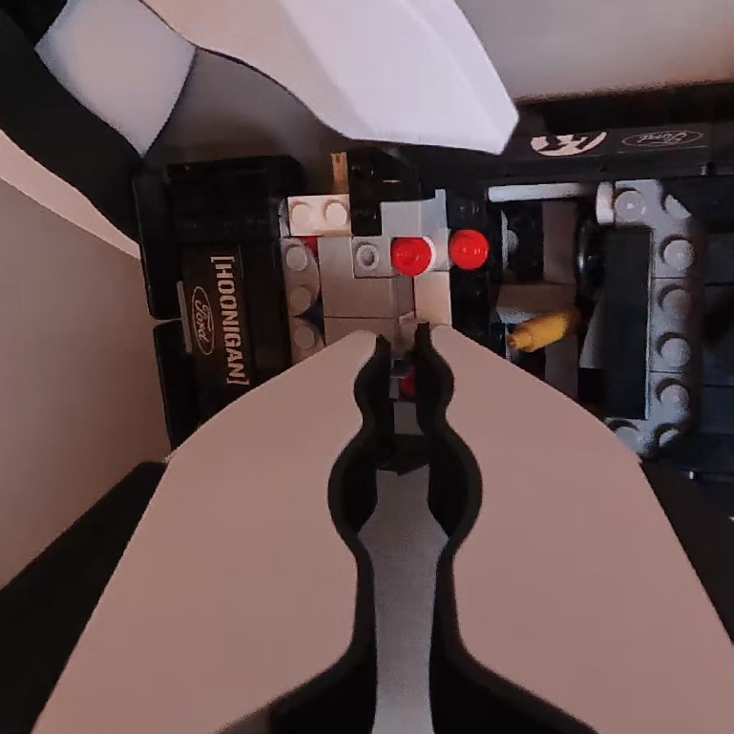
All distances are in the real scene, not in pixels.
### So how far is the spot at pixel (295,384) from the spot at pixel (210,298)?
About 2.2 in.

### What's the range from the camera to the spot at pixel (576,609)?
About 2.9 in.

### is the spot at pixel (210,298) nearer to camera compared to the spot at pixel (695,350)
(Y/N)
N.

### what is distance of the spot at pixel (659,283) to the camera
About 4.9 in.

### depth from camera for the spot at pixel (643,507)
About 3.4 in.

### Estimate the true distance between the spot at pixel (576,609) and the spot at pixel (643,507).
About 0.7 in.

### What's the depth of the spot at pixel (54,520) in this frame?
About 10.0 in.

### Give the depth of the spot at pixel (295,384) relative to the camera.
About 4.4 in.

